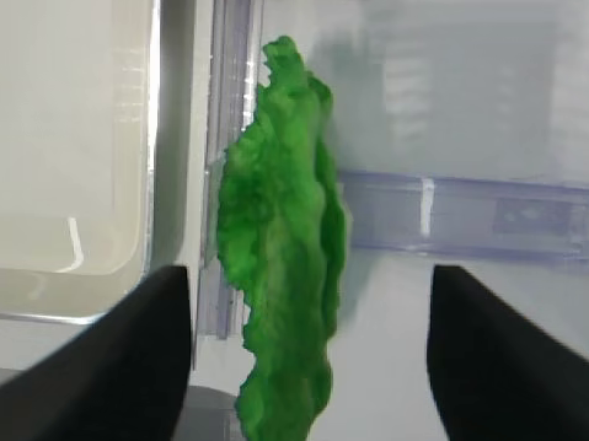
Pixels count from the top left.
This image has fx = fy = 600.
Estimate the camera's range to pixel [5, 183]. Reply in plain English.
The camera is 10.0 inches from pixel [5, 183].
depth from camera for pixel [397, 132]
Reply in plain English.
9.6 inches.
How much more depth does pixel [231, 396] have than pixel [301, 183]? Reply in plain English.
I'd say 5.2 inches.
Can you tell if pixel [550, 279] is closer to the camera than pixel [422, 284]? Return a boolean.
false
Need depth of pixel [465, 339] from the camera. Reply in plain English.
That's 3.8 inches.
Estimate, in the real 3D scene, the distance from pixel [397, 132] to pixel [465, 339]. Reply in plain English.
I'd say 6.2 inches.
